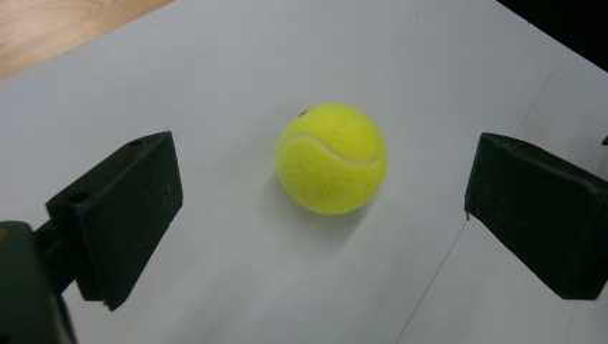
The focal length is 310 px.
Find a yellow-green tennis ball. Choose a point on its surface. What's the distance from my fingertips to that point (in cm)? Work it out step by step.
Where the fingertips would meet: at (317, 158), depth ≈ 10.8 cm
Yellow-green tennis ball: at (331, 161), depth ≈ 16.2 cm
Forward = object depth − fingertip depth = 16.2 − 10.8 = 5.4 cm
Right of the fingertips ≈ 1.0 cm
Down from the fingertips ≈ -0.1 cm
Distance = √(forward² + right² + down²) = √(5.4² + 1.0² + (-0.1)²) = 5.5 cm
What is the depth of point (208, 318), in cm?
16.8
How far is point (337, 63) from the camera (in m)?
0.272
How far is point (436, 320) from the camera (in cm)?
19.5
